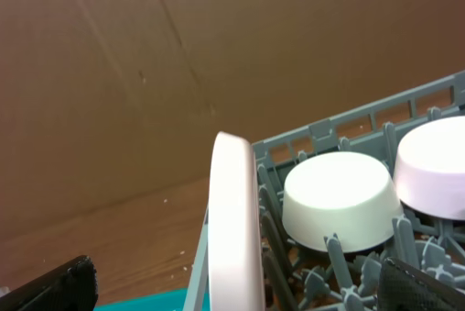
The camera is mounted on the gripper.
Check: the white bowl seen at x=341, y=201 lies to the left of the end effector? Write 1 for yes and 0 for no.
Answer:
0
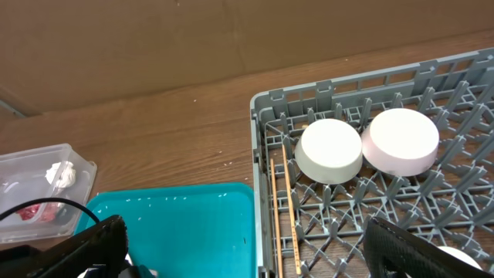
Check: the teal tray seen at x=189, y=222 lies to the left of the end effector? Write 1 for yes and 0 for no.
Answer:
1
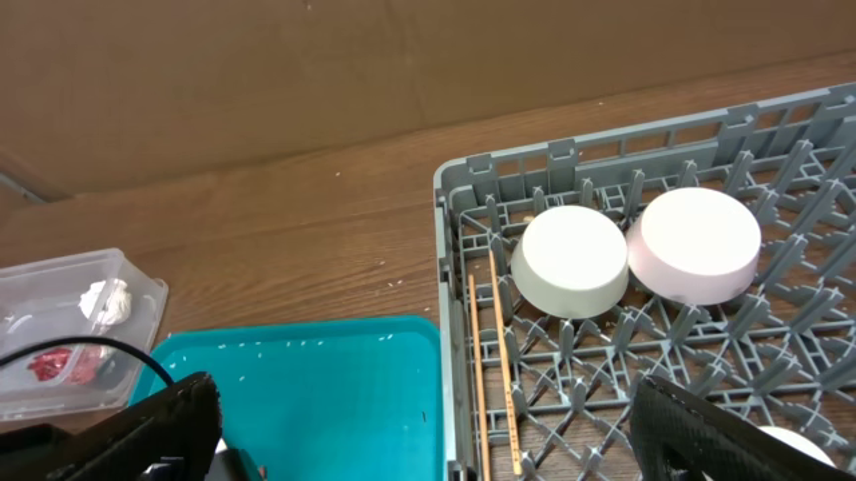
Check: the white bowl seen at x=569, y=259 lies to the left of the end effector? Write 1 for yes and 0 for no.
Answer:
0
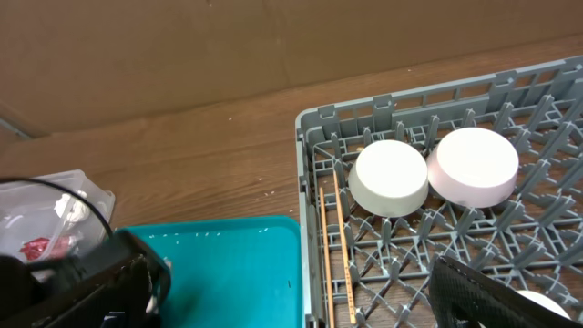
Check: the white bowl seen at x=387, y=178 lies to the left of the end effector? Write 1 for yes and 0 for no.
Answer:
0
